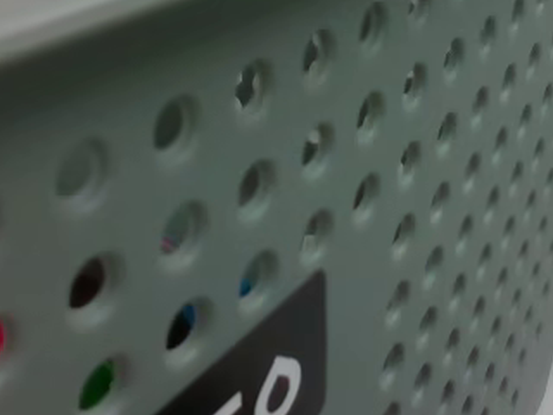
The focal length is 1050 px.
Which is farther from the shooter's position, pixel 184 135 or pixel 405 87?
pixel 405 87

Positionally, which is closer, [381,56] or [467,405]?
[381,56]

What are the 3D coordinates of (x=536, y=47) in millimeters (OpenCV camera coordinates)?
(40, -24, 158)

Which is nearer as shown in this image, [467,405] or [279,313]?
[279,313]

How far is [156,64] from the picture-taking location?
0.268ft

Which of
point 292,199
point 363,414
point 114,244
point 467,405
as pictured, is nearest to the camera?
point 114,244

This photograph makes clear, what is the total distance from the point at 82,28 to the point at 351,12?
0.046 meters

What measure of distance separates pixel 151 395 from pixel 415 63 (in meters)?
0.049

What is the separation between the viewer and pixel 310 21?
9.9cm

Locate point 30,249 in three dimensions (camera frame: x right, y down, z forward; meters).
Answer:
(-0.018, 0.003, 0.078)

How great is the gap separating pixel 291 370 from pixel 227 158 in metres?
0.032

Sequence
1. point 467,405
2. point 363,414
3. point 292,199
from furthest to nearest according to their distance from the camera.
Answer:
1. point 467,405
2. point 363,414
3. point 292,199

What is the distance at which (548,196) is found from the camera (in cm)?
18.9

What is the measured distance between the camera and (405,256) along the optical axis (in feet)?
0.444

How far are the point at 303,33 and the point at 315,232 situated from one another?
0.084ft

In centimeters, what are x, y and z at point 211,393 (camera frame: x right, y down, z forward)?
(-0.6, 1.8, 10.4)

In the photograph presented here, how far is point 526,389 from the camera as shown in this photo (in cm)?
22.5

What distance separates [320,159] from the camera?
4.29 inches

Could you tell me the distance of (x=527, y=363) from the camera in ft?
0.714

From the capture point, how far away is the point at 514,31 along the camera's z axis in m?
0.146

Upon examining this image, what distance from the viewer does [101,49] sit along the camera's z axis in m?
0.076
